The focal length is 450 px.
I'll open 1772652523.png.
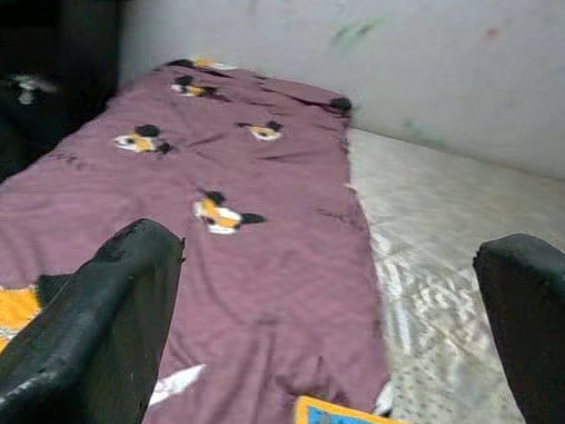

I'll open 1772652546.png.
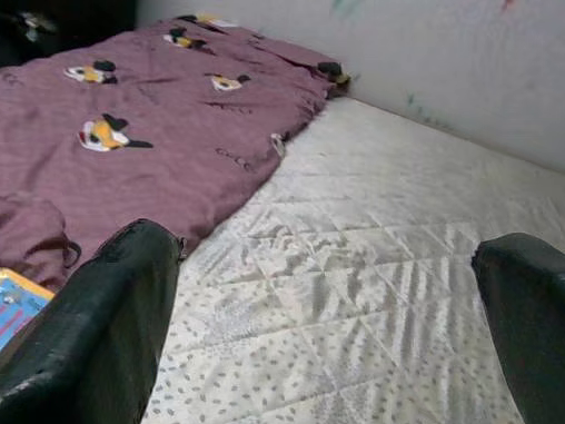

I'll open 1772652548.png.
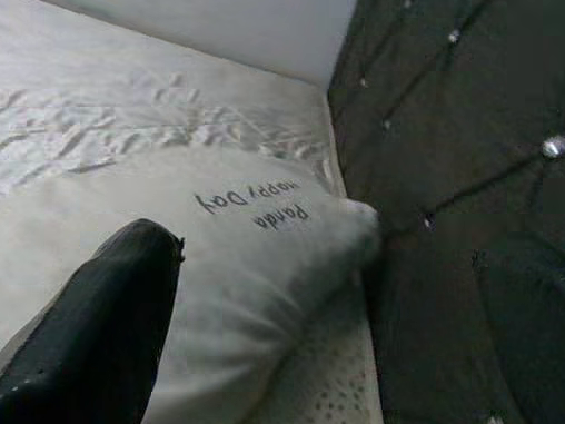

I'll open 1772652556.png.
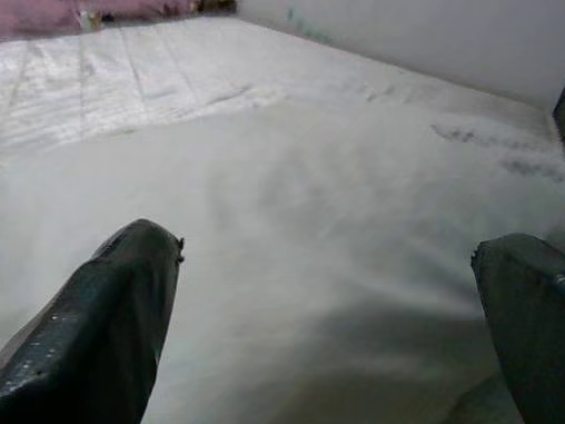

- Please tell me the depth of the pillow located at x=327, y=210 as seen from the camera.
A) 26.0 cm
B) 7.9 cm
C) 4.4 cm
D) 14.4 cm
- A
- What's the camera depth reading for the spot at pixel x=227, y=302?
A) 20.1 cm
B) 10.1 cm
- A
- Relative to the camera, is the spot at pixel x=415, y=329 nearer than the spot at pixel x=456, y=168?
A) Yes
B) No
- A
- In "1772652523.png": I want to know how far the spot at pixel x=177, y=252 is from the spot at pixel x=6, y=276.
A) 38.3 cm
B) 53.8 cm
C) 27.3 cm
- B
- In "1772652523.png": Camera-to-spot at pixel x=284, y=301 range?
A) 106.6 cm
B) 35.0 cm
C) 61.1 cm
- C
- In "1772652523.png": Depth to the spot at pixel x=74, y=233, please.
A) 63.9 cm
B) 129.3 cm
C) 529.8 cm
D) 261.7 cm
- A
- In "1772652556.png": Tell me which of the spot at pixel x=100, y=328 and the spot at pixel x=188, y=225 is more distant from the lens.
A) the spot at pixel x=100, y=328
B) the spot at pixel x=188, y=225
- B
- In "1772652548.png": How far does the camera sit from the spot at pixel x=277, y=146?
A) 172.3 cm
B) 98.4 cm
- B
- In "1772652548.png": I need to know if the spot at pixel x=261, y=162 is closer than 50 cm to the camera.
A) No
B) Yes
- A
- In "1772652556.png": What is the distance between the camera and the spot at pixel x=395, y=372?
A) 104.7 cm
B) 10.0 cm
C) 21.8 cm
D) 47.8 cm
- C
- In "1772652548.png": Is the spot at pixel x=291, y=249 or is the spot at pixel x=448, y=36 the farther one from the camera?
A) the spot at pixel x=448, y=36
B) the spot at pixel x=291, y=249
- A
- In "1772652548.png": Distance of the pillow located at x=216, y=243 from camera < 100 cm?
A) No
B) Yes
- B
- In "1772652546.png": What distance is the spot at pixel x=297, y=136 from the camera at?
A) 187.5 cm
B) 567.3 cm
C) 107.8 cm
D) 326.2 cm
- C
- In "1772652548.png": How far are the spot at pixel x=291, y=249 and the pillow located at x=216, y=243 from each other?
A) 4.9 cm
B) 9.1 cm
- B
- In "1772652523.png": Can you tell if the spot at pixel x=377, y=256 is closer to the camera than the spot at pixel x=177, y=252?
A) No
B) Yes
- A
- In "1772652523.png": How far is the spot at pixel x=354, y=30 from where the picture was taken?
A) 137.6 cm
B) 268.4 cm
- A
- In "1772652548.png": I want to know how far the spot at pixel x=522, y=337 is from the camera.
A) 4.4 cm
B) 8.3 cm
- B
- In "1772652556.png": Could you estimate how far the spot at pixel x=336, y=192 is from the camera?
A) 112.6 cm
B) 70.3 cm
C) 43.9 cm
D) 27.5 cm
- D
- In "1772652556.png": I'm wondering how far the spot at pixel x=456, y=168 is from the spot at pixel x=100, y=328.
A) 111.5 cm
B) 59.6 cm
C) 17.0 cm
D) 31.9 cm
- D
